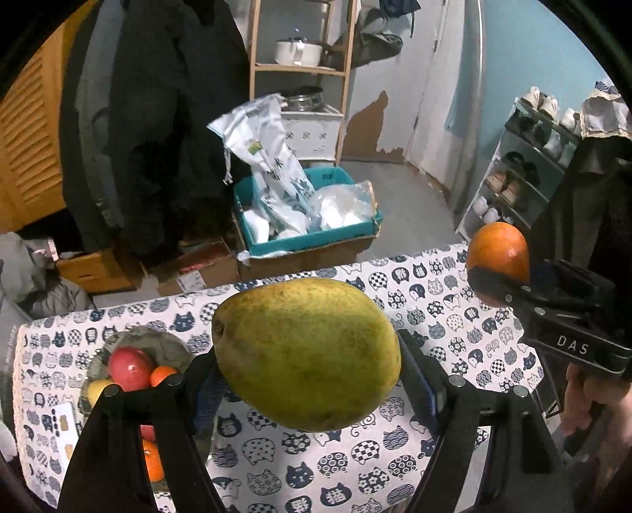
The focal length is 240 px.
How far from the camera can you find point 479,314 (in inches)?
16.68

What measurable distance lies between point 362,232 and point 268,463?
543mm

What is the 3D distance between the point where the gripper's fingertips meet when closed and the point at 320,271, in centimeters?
30.3

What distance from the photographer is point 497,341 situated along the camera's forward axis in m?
0.379

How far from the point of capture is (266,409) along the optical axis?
74mm

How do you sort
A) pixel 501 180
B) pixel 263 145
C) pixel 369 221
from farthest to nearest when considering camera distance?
1. pixel 501 180
2. pixel 369 221
3. pixel 263 145

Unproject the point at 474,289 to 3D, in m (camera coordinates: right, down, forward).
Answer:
(0.115, 0.016, 0.147)

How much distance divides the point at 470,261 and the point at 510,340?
0.411m

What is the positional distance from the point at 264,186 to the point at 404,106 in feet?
5.055

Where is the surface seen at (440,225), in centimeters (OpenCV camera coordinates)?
(75.1, -24.4, 129.6)

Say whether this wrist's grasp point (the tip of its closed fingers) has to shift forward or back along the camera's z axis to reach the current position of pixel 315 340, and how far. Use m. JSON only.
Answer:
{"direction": "back", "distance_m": 0.058}

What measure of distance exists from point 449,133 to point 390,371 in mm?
1888

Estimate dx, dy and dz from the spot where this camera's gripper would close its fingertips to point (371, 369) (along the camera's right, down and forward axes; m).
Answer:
(0.019, 0.000, -0.056)

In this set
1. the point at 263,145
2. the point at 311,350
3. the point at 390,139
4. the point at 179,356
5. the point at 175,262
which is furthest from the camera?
the point at 390,139

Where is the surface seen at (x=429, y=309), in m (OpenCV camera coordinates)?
(0.226, 0.086, 0.434)

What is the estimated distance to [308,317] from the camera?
0.075m

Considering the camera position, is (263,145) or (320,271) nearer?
(320,271)

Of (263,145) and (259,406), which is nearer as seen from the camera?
(259,406)

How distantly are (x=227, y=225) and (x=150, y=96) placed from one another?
1.857 ft

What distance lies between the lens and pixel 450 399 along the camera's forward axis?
62mm

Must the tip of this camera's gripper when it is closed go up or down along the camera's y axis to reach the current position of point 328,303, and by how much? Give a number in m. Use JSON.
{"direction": "up", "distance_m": 0.023}

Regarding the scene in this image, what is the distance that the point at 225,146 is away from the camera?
1.364 feet

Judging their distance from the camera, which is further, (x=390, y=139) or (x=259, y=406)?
(x=390, y=139)

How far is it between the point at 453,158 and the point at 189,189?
1.706 meters

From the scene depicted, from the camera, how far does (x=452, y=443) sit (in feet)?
0.142

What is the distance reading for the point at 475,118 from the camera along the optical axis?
1.021 meters

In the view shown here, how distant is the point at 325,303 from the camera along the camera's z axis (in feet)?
0.261
